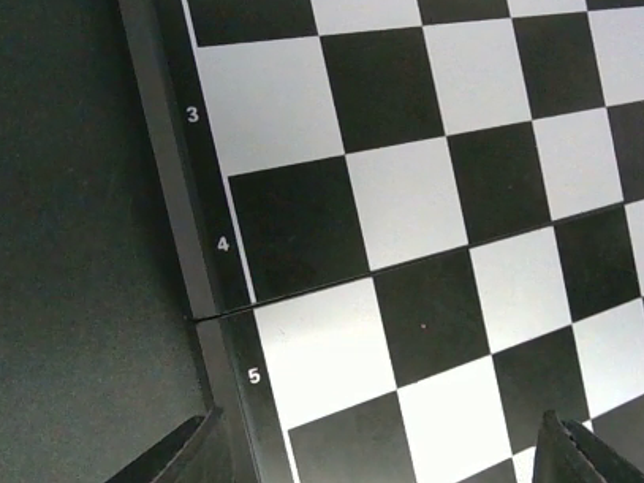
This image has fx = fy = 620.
**Question:** Report the depth value at the spot at pixel <478, 22>. A rough figure will do.
**Answer:** Roughly 7 inches.

**Question:** Is it the case that the spot at pixel <285, 24> lies farther from the camera than the spot at pixel <192, 434>? Answer yes or no.
**Answer:** Yes.

**Question:** Of the spot at pixel <140, 189> and the spot at pixel <198, 426>, which is a longer way from the camera?
**Answer:** The spot at pixel <140, 189>.

**Question:** Tell me the distance from the viewpoint to the spot at pixel <37, 68>. A rough figure will do.
**Answer:** Roughly 6 inches.

**Question:** What's the spatial distance between the spot at pixel <478, 22> and the spot at pixel <192, 434>? A rough figure will do.
**Answer:** Roughly 6 inches.

